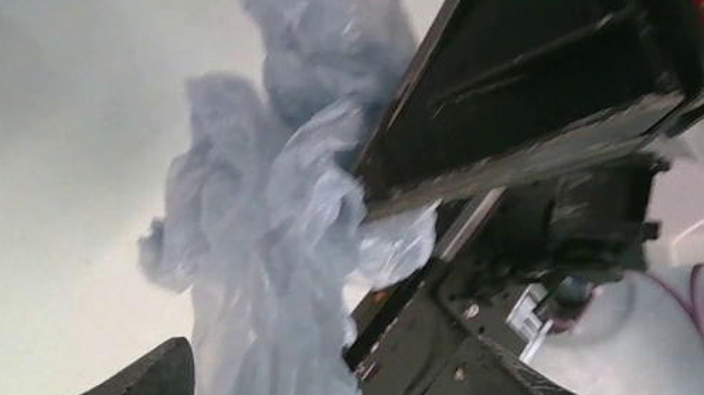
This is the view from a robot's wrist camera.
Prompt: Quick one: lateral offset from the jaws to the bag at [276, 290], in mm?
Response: left by 12 millimeters

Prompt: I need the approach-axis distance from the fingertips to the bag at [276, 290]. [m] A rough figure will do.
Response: ~0.01 meters

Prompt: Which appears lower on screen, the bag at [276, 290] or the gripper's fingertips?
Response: the gripper's fingertips

